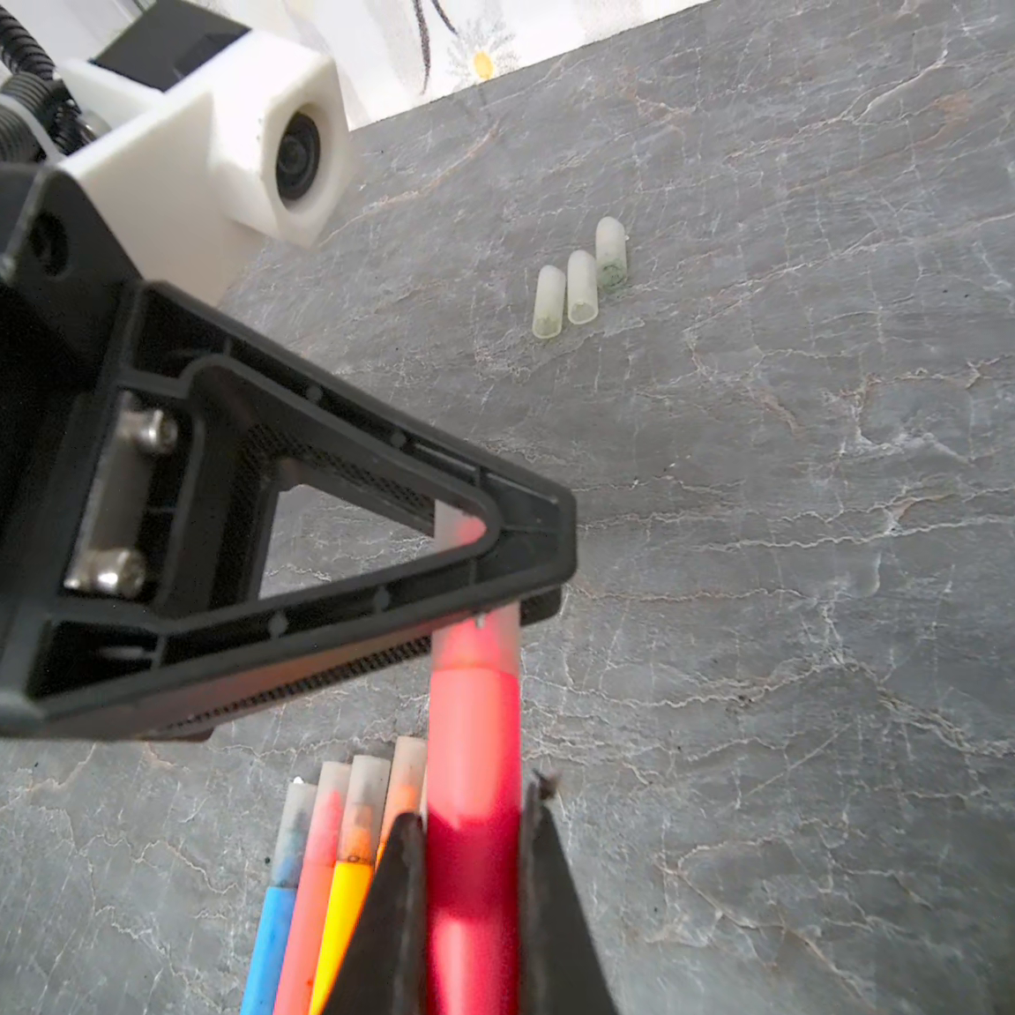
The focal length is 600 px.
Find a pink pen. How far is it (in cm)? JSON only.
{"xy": [474, 733], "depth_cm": 8.8}
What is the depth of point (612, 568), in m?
0.237
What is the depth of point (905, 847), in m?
0.157
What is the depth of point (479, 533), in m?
0.101
